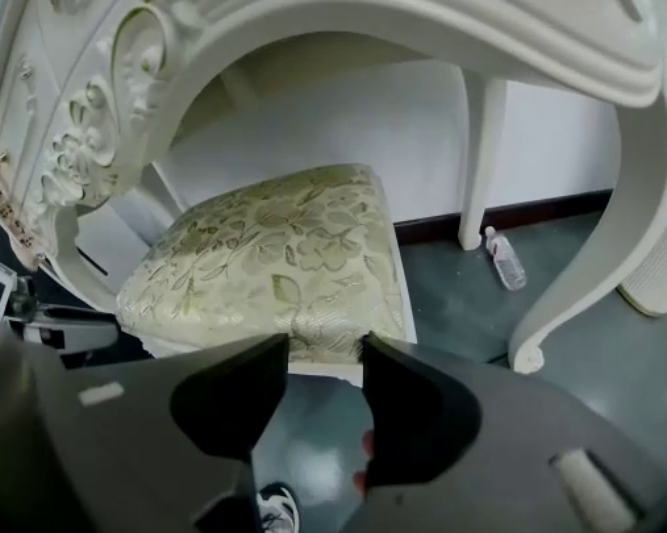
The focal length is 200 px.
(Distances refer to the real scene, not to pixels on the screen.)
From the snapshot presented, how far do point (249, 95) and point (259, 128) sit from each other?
0.083 meters

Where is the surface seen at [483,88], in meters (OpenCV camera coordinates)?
(0.288, -0.320, 0.232)

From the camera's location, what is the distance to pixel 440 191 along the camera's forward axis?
50.6cm

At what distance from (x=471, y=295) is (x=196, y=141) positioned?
870mm

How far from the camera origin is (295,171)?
0.489 metres

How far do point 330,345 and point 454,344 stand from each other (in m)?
0.470

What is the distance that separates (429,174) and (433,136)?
10.5 centimetres

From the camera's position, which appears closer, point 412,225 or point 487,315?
point 487,315

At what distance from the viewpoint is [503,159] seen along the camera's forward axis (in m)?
0.407

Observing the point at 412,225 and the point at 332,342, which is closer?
the point at 332,342

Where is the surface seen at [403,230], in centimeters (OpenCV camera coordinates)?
(22.7, -11.2, 62.0)

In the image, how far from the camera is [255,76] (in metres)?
0.298

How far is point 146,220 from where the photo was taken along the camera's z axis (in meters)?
0.628

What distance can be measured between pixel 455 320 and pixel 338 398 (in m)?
0.348

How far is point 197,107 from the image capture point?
1.103 ft

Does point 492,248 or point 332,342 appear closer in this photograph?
point 332,342

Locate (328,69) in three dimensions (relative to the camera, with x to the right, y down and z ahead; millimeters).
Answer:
(-8, -400, 291)

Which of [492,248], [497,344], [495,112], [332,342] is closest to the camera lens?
[332,342]

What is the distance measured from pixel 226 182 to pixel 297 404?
642mm

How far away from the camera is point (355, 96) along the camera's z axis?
0.336 metres

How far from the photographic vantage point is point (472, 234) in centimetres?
51.4

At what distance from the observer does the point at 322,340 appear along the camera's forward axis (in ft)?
0.351

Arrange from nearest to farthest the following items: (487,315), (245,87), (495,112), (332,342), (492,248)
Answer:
1. (332,342)
2. (495,112)
3. (245,87)
4. (487,315)
5. (492,248)
